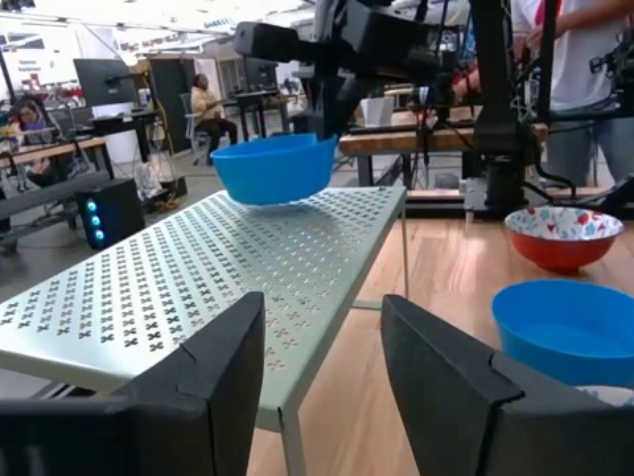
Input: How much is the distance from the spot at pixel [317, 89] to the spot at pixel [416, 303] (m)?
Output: ~0.241 m
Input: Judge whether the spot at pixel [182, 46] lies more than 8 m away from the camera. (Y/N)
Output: N.
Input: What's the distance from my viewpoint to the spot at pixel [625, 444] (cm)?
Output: 4.2 cm or so.
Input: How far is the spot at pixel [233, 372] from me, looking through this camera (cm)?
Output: Its depth is about 6.7 cm.
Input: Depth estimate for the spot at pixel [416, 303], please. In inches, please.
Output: About 18.2 in.
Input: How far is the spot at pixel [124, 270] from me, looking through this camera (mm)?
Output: Roughly 300 mm.
